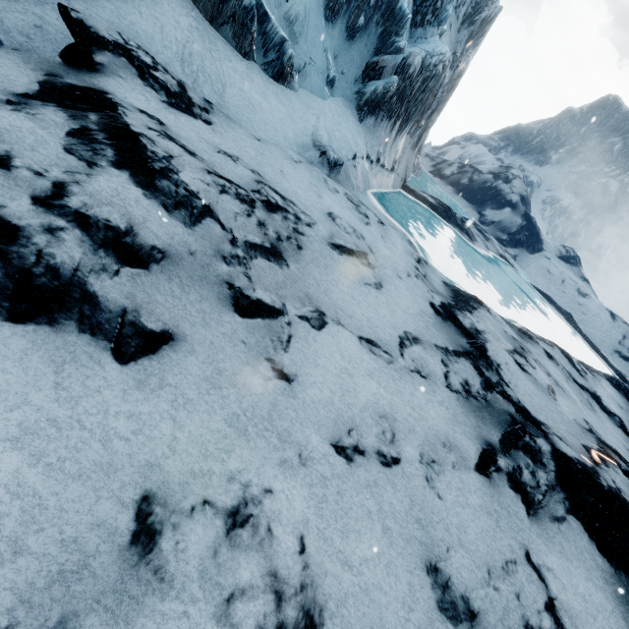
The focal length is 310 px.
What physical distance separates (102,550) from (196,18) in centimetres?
1105

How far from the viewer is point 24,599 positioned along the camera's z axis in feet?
5.69

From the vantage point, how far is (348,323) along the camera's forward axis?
5.29 m

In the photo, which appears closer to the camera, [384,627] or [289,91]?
[384,627]

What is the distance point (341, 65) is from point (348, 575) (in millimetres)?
15869

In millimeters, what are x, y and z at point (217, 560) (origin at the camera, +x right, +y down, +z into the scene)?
(-708, 1800, 2299)

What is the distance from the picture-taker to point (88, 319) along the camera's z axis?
2879 millimetres

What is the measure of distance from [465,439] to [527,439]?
5.04 feet

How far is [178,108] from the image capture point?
6184mm

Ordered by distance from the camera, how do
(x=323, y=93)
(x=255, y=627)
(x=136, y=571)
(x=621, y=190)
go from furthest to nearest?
1. (x=621, y=190)
2. (x=323, y=93)
3. (x=255, y=627)
4. (x=136, y=571)

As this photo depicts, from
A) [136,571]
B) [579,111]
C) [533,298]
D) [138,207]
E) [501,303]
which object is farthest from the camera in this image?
[579,111]

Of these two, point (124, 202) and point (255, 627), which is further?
point (124, 202)

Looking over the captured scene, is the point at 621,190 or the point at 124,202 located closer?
the point at 124,202

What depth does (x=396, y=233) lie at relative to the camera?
11234mm

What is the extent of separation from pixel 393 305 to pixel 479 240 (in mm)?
22021

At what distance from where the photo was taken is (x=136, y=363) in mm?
2914

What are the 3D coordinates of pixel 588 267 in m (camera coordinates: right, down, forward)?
(57.50, -9.81, 66.06)

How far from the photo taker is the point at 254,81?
9102 millimetres

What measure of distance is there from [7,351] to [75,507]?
1321 mm

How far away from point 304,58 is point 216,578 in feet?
45.9

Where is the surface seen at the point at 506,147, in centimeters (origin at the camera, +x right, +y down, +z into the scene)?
(4521, -3920, 7400)

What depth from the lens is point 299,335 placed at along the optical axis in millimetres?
4305

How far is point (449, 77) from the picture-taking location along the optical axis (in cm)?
2402
